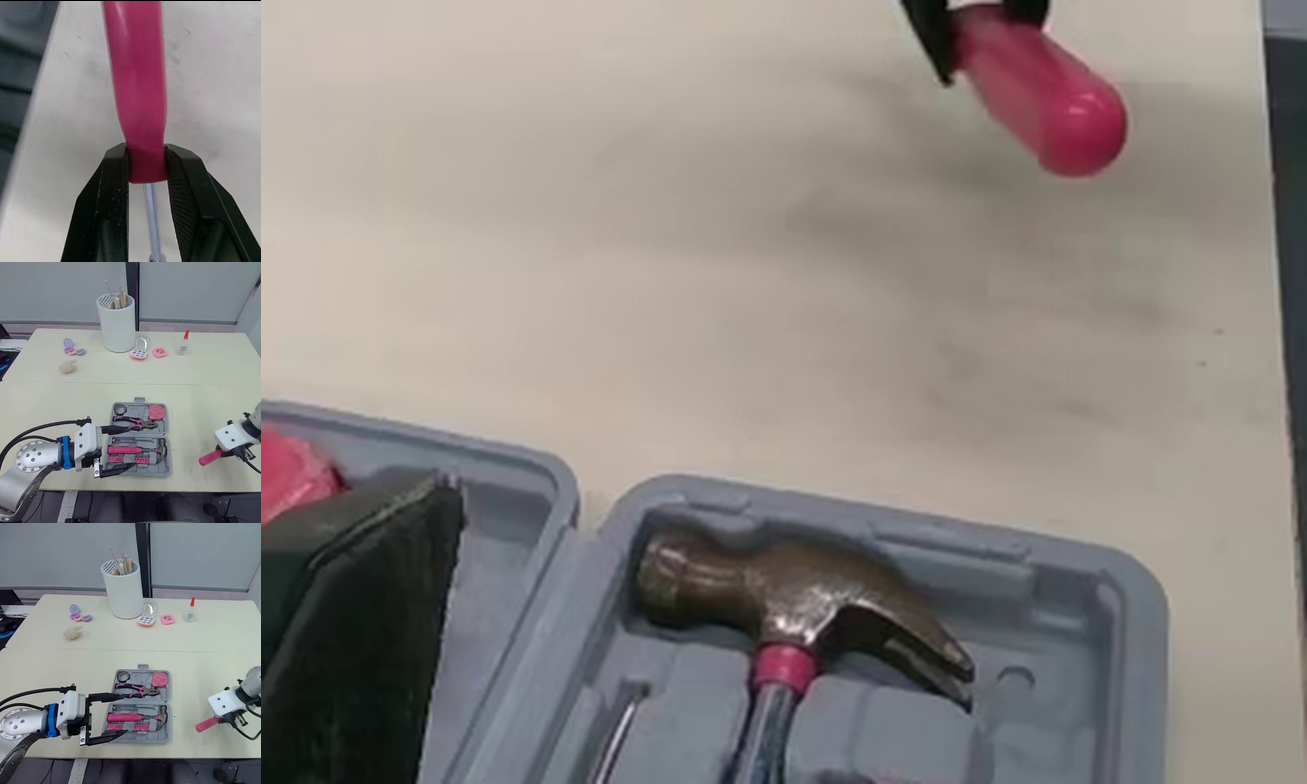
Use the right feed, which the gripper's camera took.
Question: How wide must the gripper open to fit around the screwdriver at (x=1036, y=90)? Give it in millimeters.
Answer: About 24 mm

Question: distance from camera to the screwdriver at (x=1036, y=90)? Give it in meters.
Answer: About 0.31 m

